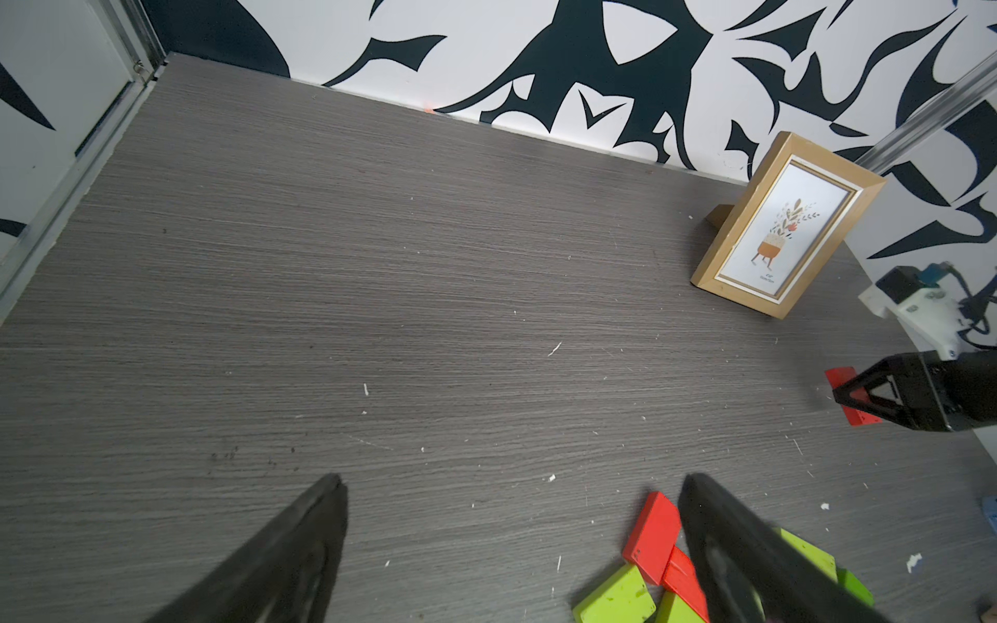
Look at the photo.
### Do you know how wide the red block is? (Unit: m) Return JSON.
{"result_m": 0.037}

